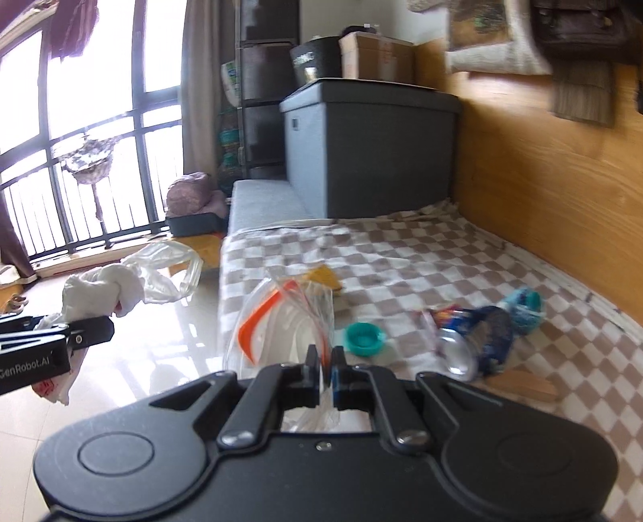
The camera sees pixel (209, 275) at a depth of 158 centimetres.
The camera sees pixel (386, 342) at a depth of 37 centimetres.
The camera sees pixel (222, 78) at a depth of 142 centimetres.
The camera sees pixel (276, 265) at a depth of 54 centimetres.
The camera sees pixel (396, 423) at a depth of 6 centimetres.
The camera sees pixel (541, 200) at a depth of 47 centimetres.
